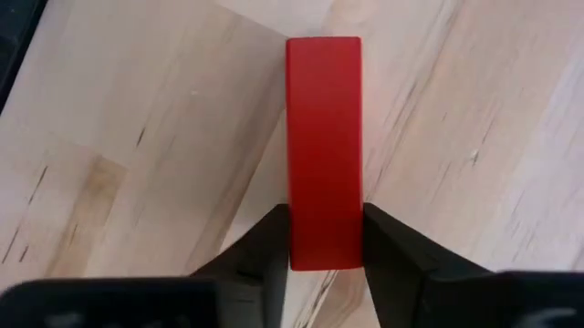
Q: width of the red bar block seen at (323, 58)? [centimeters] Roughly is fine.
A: 2 centimeters
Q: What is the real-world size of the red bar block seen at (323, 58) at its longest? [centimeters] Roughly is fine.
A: 7 centimeters
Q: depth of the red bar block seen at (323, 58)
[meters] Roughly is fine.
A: 0.09 meters
